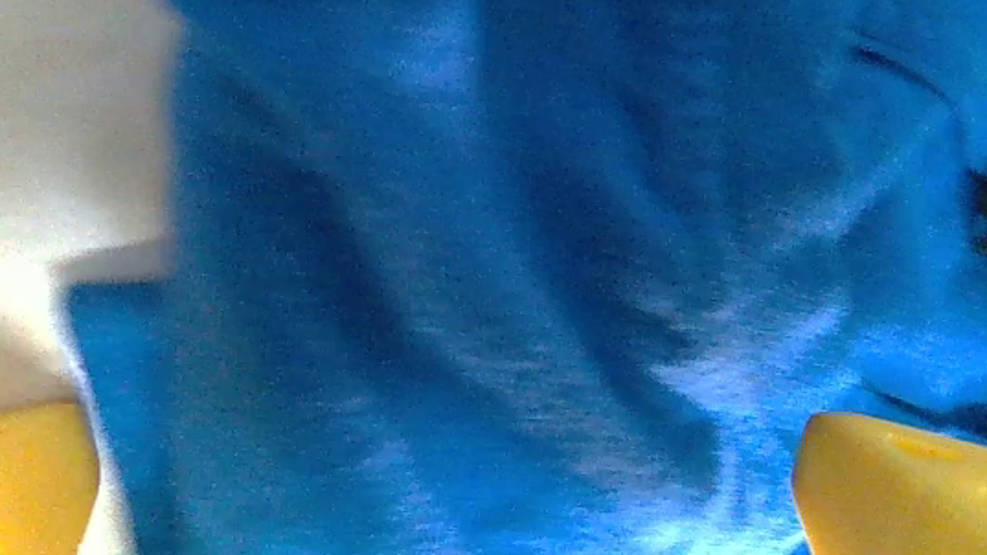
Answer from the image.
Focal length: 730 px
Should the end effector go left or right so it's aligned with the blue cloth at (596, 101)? Looks like right.
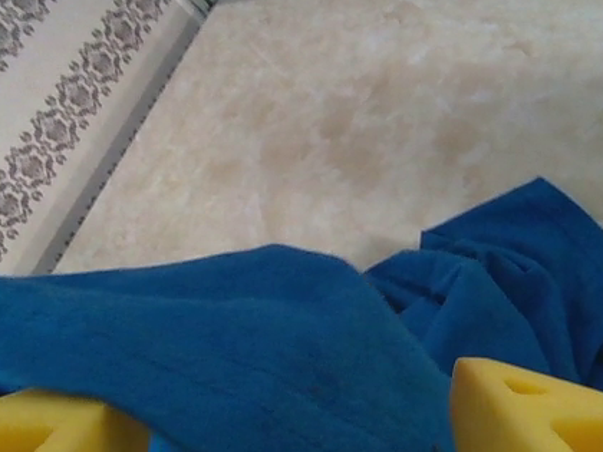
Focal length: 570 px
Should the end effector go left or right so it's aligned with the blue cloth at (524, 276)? Looks like right.
